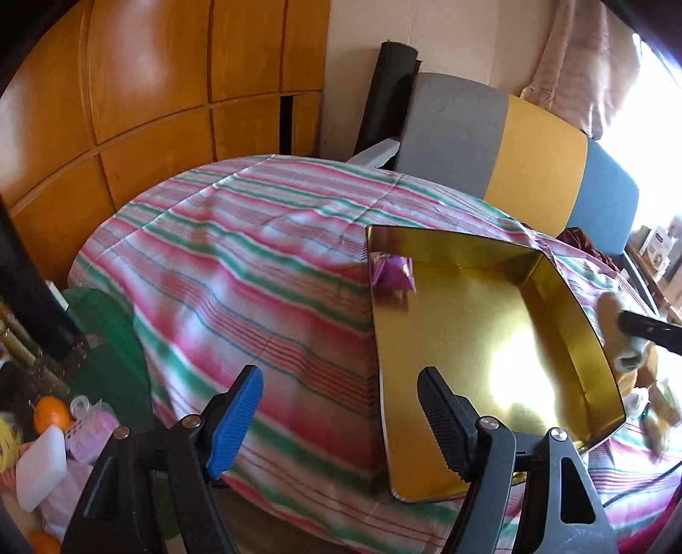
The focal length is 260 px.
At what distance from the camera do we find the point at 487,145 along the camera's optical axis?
2.426ft

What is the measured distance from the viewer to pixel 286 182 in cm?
48.7

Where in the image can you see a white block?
[41, 469]

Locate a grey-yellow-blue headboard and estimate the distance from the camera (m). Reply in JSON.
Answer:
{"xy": [537, 153], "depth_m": 0.654}

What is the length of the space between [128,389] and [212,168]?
560 millimetres

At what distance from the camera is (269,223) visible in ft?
1.221

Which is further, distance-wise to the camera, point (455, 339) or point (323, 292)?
point (323, 292)

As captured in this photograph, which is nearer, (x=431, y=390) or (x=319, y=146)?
(x=431, y=390)

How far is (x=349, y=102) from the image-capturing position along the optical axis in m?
1.075

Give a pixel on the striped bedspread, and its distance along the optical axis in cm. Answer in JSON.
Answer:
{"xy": [239, 264], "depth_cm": 30.3}

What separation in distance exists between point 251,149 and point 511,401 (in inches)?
41.72

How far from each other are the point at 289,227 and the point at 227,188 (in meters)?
0.214

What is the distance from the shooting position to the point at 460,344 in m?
0.244

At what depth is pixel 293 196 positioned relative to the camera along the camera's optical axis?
0.445 meters

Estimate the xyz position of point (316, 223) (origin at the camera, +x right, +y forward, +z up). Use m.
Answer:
(-0.033, 0.378, 0.110)

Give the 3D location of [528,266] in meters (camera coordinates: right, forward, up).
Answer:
(0.287, 0.318, 0.047)

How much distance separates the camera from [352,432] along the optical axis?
0.182 metres

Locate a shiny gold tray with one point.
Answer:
[567,293]

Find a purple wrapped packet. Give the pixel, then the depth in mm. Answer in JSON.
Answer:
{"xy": [392, 274], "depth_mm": 270}

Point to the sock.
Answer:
[618,337]

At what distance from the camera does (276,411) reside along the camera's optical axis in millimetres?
188

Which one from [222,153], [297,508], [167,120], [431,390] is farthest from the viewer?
[222,153]

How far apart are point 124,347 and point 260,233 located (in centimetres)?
23.7
